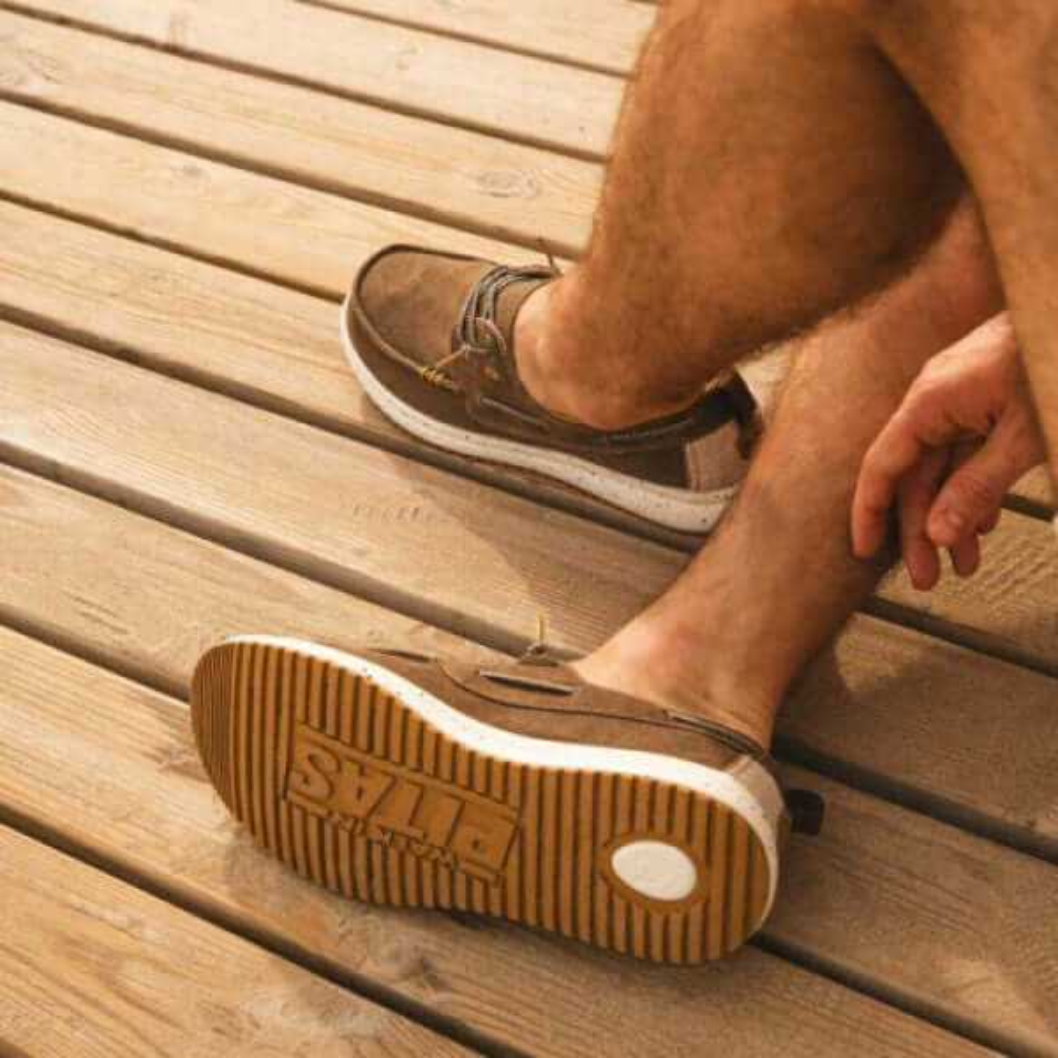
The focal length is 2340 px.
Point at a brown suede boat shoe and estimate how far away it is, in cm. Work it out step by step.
Location: (498, 790)
Edges: (196, 716), (778, 864)
Span in the image = √((778 - 196)² + (864 - 716)²) = 601 px
True span ≈ 29.0 cm
Depth = focal length · true span / span in the image = 2340 · 29.0 / 601 = 112.9 cm
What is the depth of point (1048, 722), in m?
1.28
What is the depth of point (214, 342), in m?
1.53
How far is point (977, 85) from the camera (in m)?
0.86
